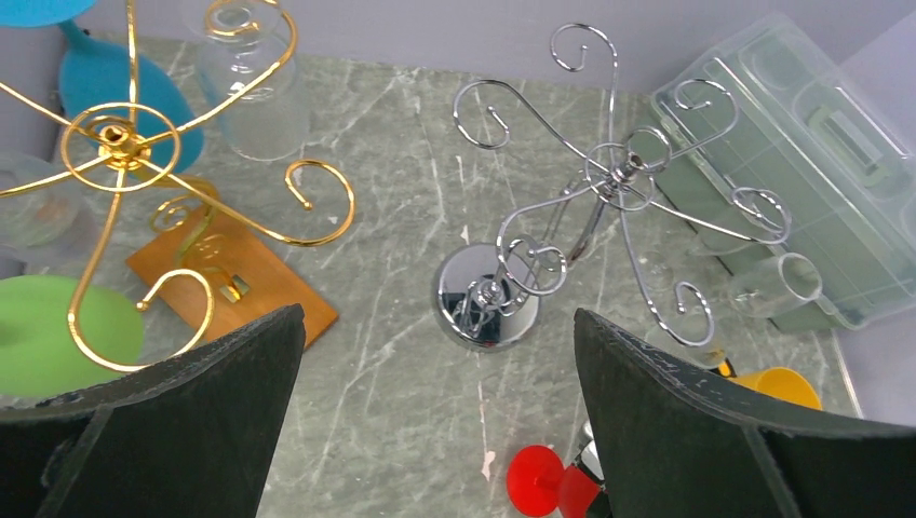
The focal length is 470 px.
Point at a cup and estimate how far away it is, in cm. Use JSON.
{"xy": [777, 286], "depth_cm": 53.4}
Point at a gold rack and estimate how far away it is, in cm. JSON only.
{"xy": [125, 148], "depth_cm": 25.2}
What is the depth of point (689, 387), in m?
0.084
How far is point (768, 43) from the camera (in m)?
0.627
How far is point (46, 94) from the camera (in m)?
0.571
